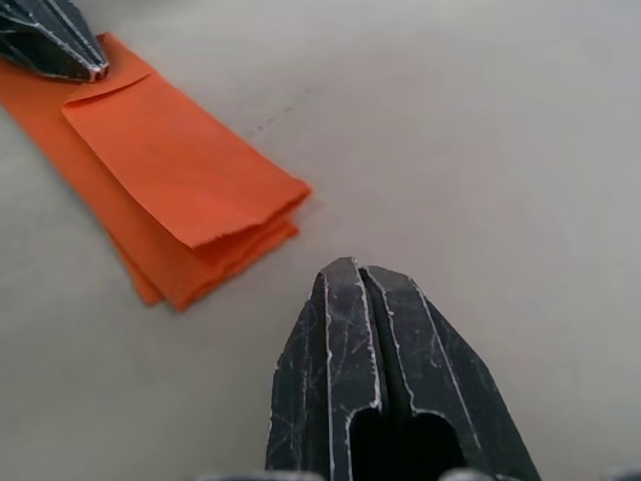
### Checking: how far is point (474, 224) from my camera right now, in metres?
Approx. 0.111 m

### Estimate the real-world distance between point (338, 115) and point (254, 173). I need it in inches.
Approx. 1.3 in

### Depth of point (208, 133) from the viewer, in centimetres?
Approx. 12.5 cm

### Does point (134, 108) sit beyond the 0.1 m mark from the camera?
Yes

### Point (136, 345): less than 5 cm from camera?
No

